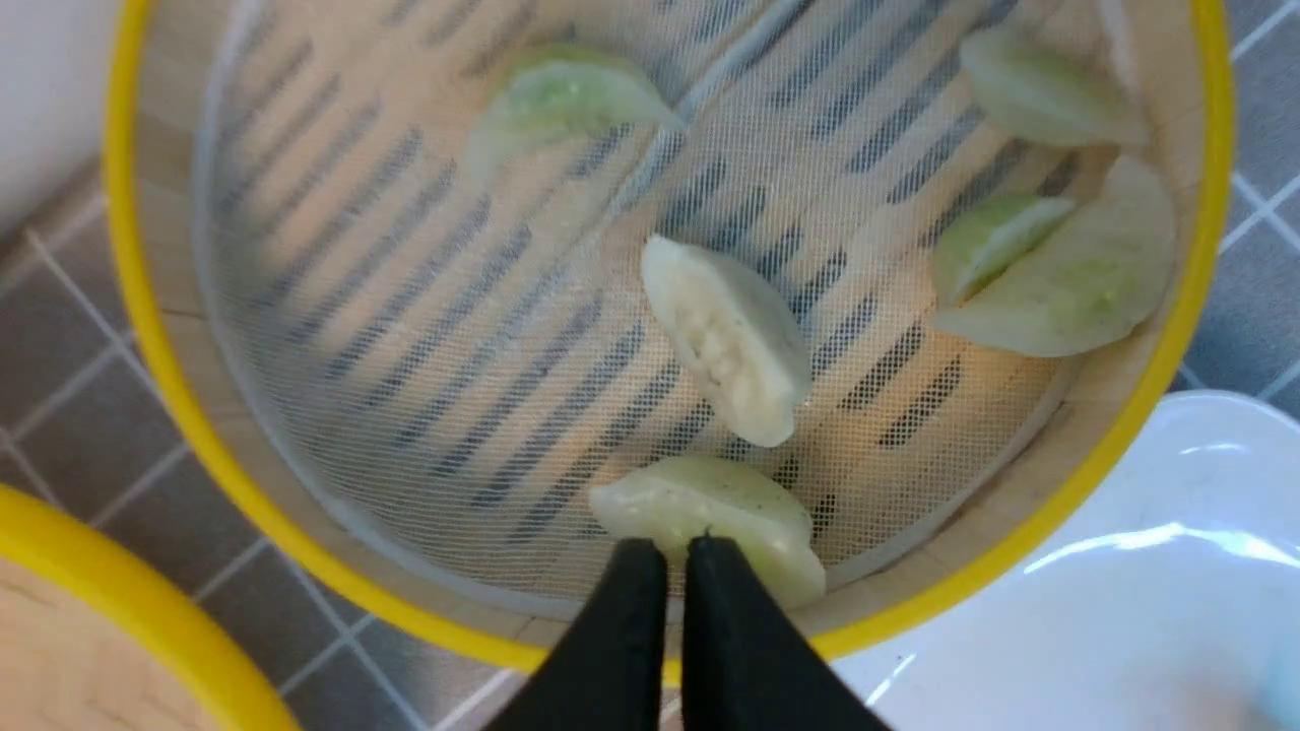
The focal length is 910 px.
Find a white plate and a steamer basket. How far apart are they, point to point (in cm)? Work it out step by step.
White plate: pixel (1130, 633), depth ≈ 25.1 cm
Steamer basket: pixel (408, 353), depth ≈ 24.9 cm
Difference in the image plane ≈ 21.1 cm
Depth difference = 25.1 − 24.9 = 0.2 cm
Straight-line distance = √(difference in the image plane² + depth difference²) = √(21.1² + 0.2²) = 21.1 cm
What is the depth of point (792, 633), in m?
0.091
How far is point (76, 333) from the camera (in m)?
0.281
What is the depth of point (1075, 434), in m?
0.214
